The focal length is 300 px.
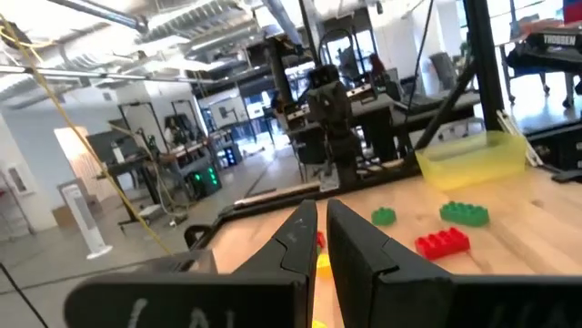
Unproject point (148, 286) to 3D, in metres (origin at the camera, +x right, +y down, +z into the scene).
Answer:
(-0.017, 0.014, 0.035)

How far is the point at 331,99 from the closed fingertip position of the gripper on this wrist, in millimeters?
475

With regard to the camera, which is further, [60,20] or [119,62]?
[119,62]

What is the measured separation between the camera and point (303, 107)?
2.039ft

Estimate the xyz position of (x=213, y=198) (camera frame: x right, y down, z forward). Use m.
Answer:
(-1.291, 0.505, 4.748)

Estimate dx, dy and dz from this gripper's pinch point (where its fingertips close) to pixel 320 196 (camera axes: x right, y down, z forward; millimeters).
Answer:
(60, 57, 657)

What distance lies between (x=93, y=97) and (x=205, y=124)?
1942 millimetres

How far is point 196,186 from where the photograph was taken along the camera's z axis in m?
4.851

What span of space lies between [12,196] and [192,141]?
313.9 cm

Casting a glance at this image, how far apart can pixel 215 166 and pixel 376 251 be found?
17.301ft

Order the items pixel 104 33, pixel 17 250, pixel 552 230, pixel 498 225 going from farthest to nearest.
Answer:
pixel 17 250 > pixel 104 33 > pixel 498 225 > pixel 552 230

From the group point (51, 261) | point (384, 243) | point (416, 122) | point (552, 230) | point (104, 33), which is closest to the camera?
point (384, 243)

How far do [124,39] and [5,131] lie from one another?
2.562m

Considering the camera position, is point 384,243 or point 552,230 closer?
point 384,243

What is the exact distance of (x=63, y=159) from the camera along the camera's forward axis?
534.6cm

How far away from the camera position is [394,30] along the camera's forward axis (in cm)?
476.5

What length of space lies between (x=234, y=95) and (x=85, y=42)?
239.8 cm

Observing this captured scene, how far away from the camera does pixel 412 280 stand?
5.4 cm

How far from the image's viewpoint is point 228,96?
5594 mm

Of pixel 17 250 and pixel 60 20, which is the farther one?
pixel 17 250

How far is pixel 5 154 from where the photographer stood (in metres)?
4.886

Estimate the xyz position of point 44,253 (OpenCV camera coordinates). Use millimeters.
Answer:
(-3725, 1297, 4354)

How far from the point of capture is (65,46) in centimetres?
440.8

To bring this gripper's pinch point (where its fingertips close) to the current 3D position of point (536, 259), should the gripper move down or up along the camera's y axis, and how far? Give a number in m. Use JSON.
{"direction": "down", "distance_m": 0.091}

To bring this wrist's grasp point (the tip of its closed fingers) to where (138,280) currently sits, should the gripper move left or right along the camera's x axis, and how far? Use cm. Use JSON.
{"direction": "left", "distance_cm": 2.9}

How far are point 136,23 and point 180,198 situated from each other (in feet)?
8.729

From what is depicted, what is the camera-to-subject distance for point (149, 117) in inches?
203.34
